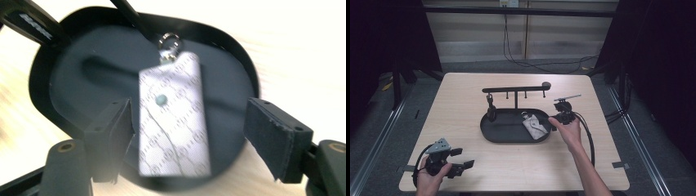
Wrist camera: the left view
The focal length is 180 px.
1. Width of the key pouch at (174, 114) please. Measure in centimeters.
5.8
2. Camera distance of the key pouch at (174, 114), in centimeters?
15.0
